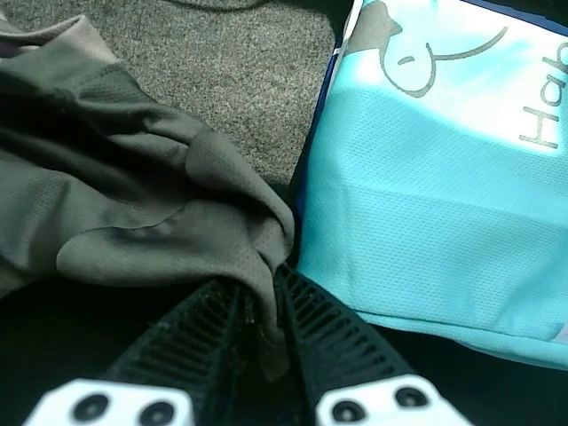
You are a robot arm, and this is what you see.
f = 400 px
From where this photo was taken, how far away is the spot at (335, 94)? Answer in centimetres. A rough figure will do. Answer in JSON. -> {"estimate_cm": 16}
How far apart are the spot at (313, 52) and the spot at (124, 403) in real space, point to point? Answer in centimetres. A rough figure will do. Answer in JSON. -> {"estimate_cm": 21}
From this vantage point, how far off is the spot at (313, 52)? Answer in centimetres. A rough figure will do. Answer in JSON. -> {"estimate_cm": 24}
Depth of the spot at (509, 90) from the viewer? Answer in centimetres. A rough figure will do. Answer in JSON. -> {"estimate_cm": 18}
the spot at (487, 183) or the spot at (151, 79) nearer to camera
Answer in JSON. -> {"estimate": "spot at (487, 183)"}
